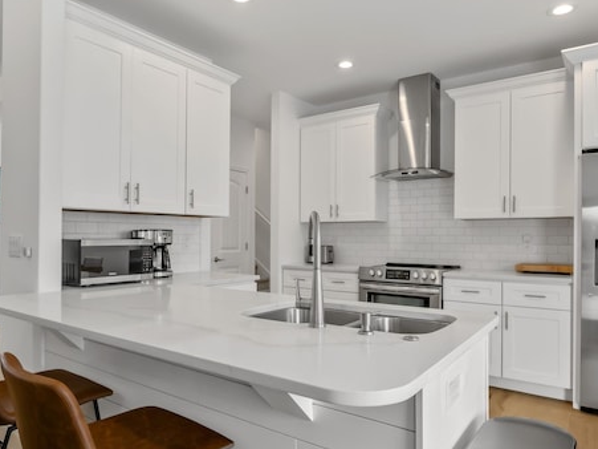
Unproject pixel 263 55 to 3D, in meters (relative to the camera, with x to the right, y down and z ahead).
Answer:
(-0.31, -1.46, 3.92)

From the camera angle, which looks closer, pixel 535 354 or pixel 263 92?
pixel 535 354

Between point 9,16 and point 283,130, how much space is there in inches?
107

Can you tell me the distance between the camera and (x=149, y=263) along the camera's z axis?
3.28 metres

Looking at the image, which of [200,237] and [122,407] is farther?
[200,237]

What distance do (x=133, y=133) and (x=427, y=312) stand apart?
2.23 meters

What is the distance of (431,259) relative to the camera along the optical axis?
458cm

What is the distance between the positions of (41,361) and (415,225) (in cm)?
363

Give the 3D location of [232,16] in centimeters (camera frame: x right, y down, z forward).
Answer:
(-47, -148, 324)

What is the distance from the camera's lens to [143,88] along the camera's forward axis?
121 inches

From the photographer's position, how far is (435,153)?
14.2ft

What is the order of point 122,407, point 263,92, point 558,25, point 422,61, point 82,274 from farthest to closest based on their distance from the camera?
1. point 263,92
2. point 422,61
3. point 558,25
4. point 82,274
5. point 122,407

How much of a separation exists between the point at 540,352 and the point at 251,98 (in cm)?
377

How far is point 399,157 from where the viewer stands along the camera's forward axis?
14.4 ft

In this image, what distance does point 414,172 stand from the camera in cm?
433

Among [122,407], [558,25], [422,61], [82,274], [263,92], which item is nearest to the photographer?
[122,407]

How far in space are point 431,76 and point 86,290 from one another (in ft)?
11.6

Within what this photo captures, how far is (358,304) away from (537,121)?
2.69m

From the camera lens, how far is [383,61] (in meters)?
4.09

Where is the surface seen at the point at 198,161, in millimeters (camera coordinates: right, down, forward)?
(-787, -489, 3512)

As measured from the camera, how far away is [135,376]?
1.73 meters

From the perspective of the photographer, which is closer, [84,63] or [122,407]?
[122,407]

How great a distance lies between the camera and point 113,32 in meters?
2.83
